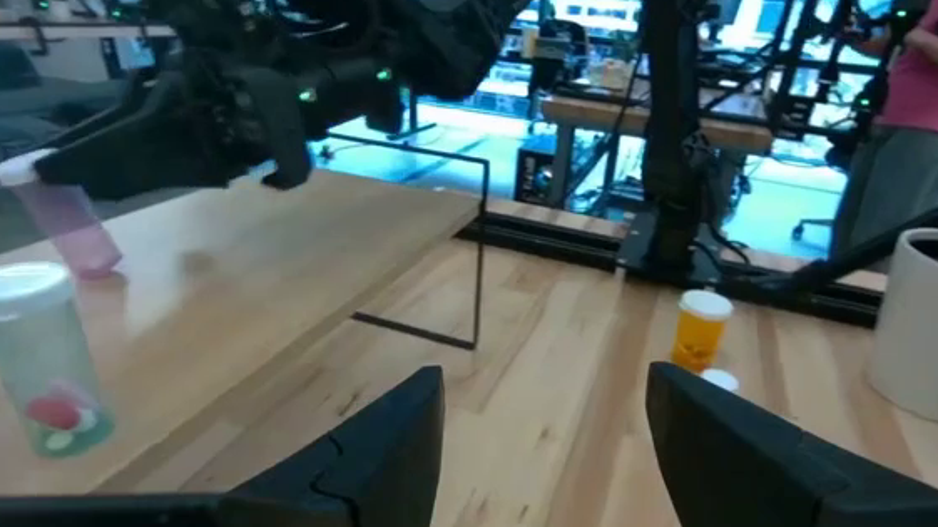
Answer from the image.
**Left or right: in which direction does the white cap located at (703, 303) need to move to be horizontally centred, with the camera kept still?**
Left

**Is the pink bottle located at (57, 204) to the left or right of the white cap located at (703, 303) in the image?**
Left

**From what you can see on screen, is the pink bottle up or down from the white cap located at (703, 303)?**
Up

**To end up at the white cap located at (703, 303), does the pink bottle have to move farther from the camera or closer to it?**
Farther

